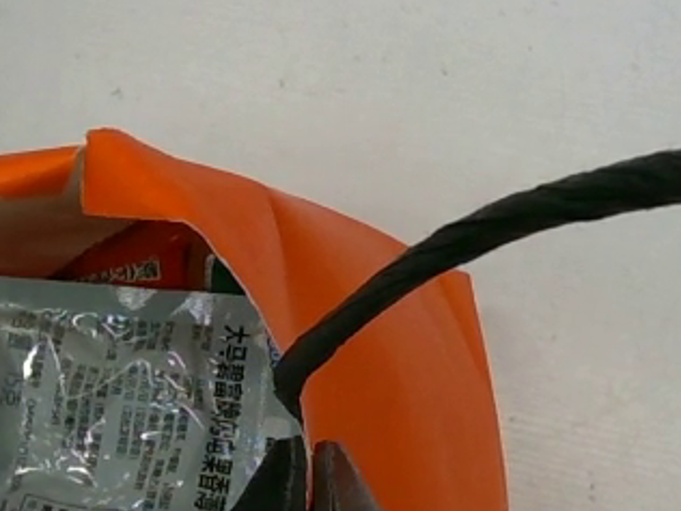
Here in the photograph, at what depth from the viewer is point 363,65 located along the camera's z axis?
1.440 feet

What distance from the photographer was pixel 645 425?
37.0cm

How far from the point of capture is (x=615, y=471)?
1.199ft

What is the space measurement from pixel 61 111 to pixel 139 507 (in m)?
0.32

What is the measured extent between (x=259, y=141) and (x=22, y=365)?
26.4 centimetres

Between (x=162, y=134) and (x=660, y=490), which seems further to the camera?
(x=162, y=134)

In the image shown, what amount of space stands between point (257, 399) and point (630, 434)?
0.24m

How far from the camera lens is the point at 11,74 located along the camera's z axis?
0.46 metres

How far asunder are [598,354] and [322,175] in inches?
6.13

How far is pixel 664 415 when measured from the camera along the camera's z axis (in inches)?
14.59

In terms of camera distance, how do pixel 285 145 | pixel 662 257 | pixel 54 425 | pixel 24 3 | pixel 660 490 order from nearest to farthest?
pixel 54 425 → pixel 660 490 → pixel 662 257 → pixel 285 145 → pixel 24 3

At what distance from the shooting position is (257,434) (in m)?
0.18

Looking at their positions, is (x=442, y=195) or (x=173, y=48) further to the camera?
(x=173, y=48)

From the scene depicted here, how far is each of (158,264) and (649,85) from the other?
30.4cm

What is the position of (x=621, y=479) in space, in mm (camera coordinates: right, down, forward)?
(123, 98, 364)

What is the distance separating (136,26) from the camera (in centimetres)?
46.1

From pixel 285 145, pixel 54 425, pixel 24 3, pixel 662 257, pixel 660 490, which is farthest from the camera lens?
pixel 24 3

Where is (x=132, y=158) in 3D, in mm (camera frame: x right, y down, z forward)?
(-33, -15, 138)

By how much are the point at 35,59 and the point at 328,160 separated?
171 millimetres

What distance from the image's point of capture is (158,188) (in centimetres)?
13.4

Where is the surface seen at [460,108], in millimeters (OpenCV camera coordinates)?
(58, -70, 426)

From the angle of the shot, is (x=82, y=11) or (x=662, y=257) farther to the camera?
(x=82, y=11)

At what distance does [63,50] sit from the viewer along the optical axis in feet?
1.51
